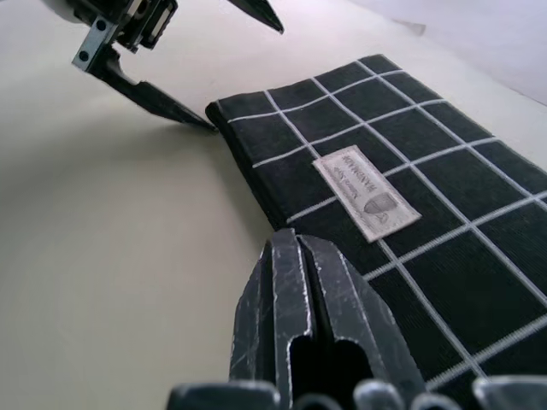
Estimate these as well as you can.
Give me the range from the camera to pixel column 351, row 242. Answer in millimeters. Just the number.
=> 128
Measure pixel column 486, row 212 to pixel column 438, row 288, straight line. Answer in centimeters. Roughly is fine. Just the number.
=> 4
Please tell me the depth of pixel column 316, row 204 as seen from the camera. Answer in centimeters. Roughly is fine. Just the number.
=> 14
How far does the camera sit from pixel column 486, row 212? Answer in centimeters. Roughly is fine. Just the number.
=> 13
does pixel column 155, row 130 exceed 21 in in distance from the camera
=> no
